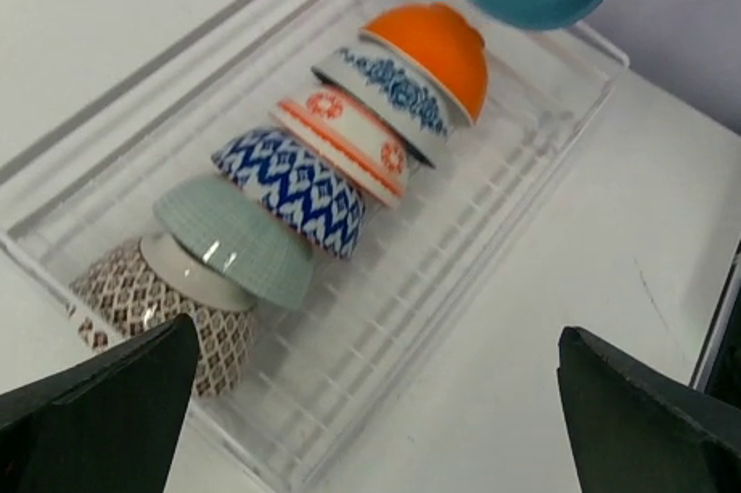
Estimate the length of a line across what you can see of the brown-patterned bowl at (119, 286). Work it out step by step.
Physical size ≈ 10.1 cm
Edges: (103, 255), (243, 365)
Size in pixels = sqrt((243 - 103)^2 + (365 - 255)^2) = 178 px
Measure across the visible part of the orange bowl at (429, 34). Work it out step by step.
Physical size ≈ 8.8 cm
Edges: (392, 10), (485, 84)
Size in pixels = sqrt((485 - 392)^2 + (84 - 10)^2) = 119 px
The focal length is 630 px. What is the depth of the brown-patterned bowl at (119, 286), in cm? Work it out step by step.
Distance from the camera = focal length * physical size / size in pixels = 630 * 10.1 / 178 = 35.7 cm
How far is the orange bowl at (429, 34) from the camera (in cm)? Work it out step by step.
Distance from the camera = focal length * physical size / size in pixels = 630 * 8.8 / 119 = 46.6 cm
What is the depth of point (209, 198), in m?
0.37
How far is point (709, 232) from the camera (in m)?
0.60
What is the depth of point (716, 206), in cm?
61.6
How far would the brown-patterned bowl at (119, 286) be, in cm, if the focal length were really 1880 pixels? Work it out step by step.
Distance from the camera = focal length * physical size / size in pixels = 1880 * 10.1 / 178 = 106.7 cm
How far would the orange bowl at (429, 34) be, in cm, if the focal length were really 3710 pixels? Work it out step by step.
Distance from the camera = focal length * physical size / size in pixels = 3710 * 8.8 / 119 = 274.4 cm
